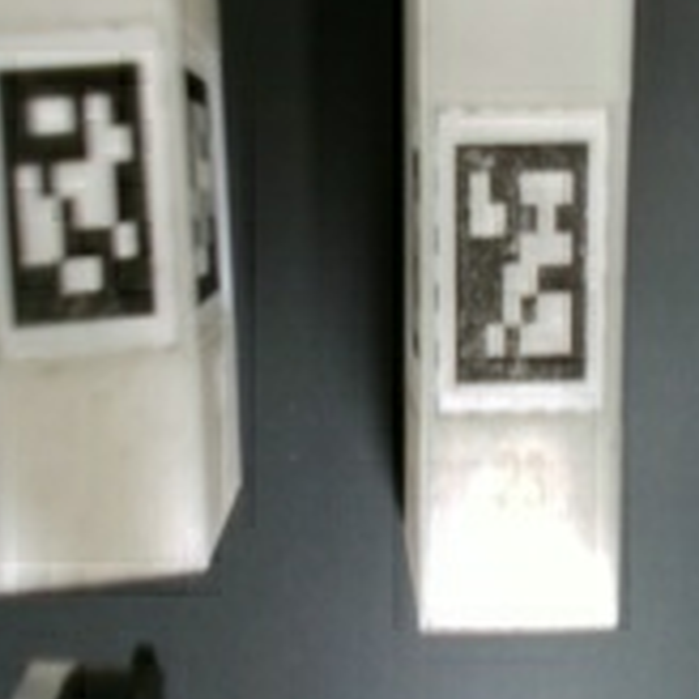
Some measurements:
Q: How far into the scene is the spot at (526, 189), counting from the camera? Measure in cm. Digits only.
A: 9.4
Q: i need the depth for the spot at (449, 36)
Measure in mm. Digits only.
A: 92
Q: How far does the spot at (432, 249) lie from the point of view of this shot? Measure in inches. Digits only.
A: 3.7
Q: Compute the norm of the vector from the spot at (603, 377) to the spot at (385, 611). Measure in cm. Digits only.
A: 5.3
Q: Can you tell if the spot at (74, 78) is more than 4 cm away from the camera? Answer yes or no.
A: Yes
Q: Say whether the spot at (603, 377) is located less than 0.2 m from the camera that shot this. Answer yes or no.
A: Yes
